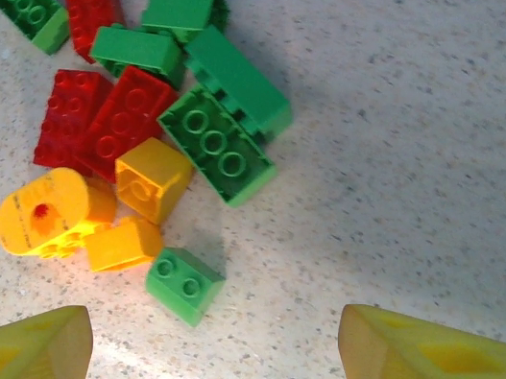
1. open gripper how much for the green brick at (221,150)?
Approx. 31 mm.
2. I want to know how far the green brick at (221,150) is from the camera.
Approx. 198 mm.
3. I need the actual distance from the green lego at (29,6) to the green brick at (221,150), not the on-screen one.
Approx. 172 mm.
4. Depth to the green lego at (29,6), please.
Approx. 251 mm.
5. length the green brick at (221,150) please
Approx. 68 mm.
